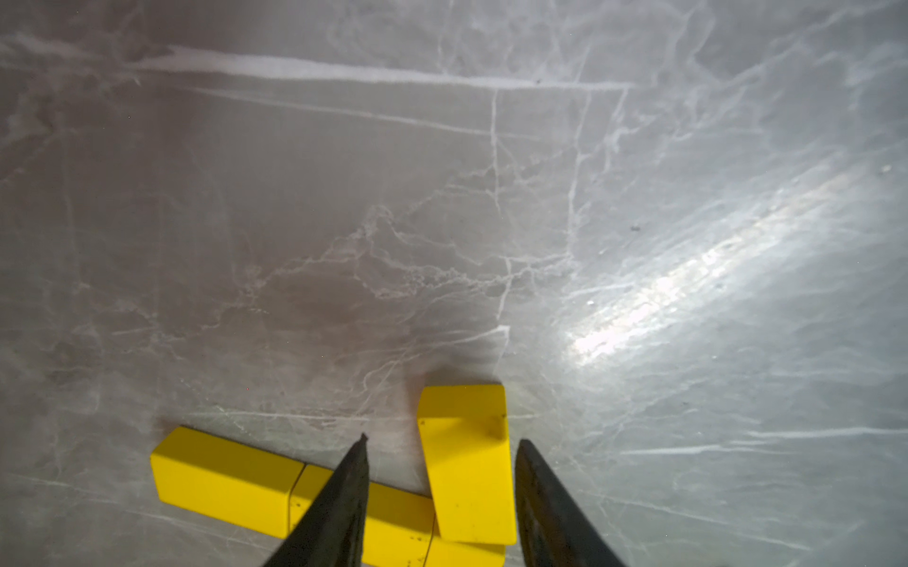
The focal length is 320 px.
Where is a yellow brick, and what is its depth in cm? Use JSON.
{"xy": [222, 479], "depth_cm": 13.0}
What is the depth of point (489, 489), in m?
0.114
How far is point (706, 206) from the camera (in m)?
0.084
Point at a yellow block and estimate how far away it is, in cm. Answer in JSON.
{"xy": [461, 414], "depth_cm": 10.5}
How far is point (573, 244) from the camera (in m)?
0.092
